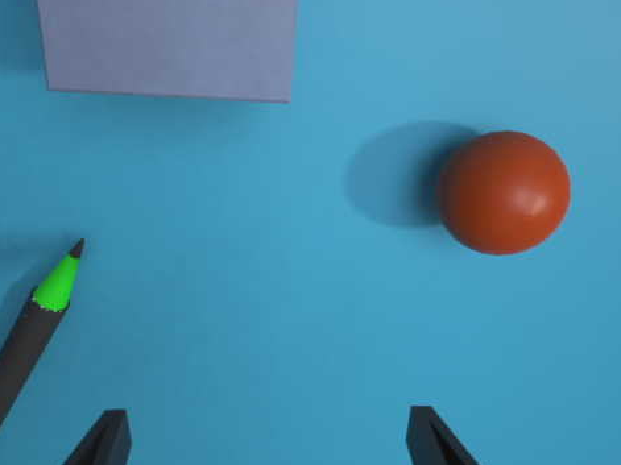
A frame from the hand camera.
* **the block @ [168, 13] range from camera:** 4.2 in.
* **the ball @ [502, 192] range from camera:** 6.0 in.
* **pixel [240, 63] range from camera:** 4.4 in.
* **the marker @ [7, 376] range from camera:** 7.4 in.
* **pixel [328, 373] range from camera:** 8.7 in.
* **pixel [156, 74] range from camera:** 4.4 in.
